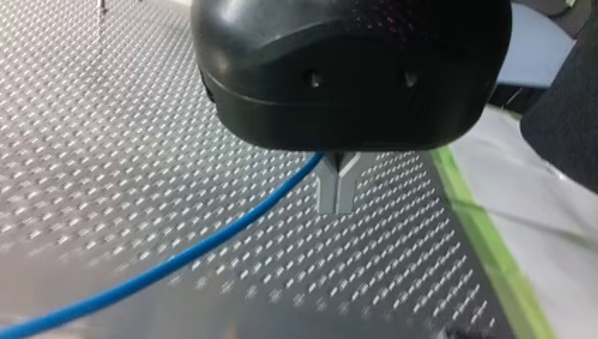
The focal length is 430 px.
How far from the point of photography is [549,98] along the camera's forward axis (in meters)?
0.92

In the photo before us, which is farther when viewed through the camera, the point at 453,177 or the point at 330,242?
the point at 453,177

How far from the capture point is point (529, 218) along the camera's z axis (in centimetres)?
59.9

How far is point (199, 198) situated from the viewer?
1.345 feet

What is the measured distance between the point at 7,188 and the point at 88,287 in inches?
4.77

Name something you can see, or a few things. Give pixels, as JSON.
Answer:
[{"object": "blue cable", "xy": [177, 260]}]

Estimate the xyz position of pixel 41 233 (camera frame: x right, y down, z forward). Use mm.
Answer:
(-197, 38, 324)

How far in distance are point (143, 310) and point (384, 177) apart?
1.143 feet

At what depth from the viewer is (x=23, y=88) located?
0.46 metres

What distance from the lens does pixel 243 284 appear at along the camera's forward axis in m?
0.35

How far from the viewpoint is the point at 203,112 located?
0.54 meters

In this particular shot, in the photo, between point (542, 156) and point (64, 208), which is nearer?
point (64, 208)

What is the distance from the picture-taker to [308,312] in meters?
0.34

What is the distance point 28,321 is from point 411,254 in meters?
0.34

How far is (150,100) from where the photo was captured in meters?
0.52

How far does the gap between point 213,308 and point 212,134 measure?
0.24 meters

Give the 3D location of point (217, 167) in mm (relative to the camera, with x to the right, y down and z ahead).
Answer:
(-93, -17, 461)

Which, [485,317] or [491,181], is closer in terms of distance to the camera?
[485,317]
